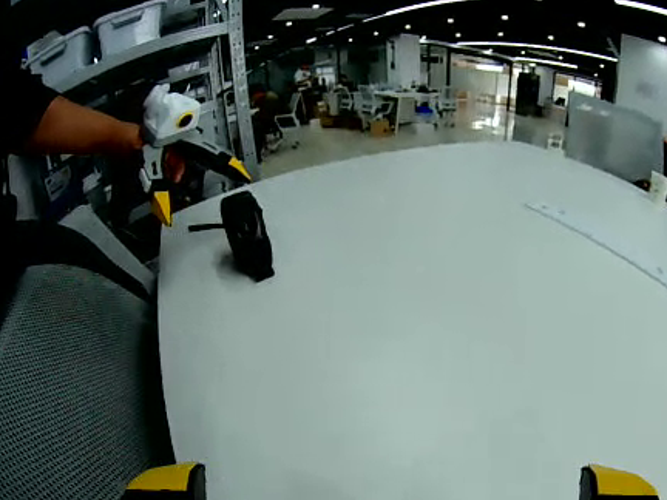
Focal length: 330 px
From where this photo was taken, how far away is the spot at pixel (354, 185)? In mm, please.
Approx. 581 millimetres.
From where this photo was taken, how far away is the spot at pixel (135, 435)? In mm, please.
Approx. 202 millimetres.
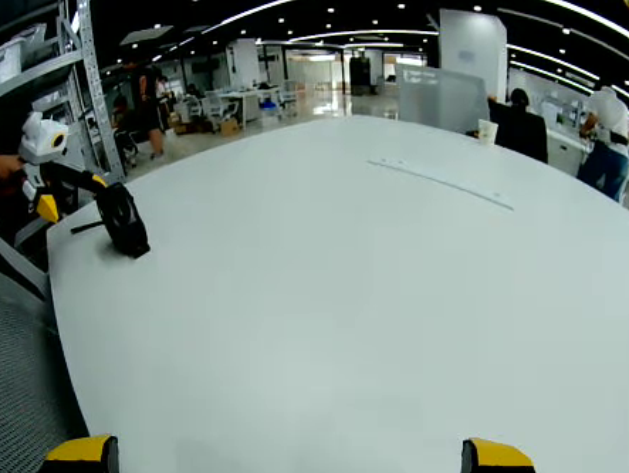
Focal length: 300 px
From where this photo was taken, how far away is the spot at pixel (182, 453)? In mm, please.
Approx. 134 millimetres.
From where this photo was taken, how far away is the spot at pixel (181, 112)? In mm, please.
Approx. 4501 millimetres.
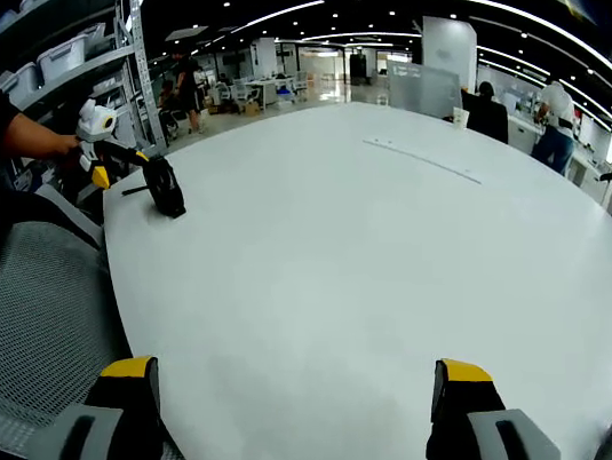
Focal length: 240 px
From where this photo was taken, how far away is the spot at pixel (304, 33)? In mm, please.
Approx. 4638 millimetres.
From where this photo was taken, how far away is the spot at pixel (209, 407)? In mm, please.
Approx. 133 millimetres.
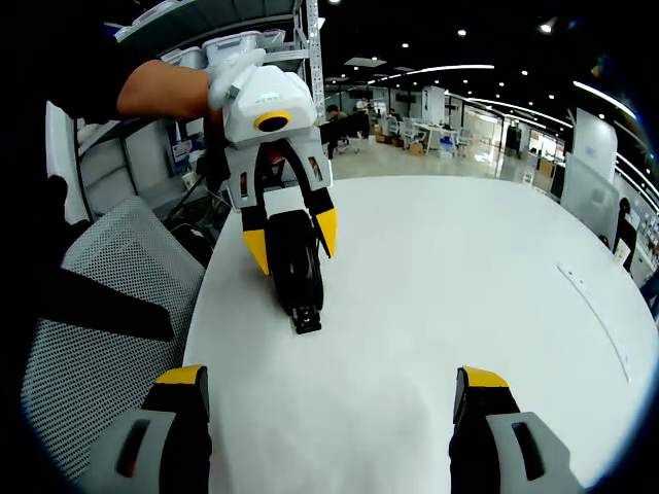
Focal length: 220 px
From where this photo was taken, how far away is the spot at pixel (382, 413)? In mm, please.
Approx. 132 millimetres.
From where this photo was taken, how far away is the spot at pixel (281, 195)? In mm, please.
Approx. 512 millimetres.
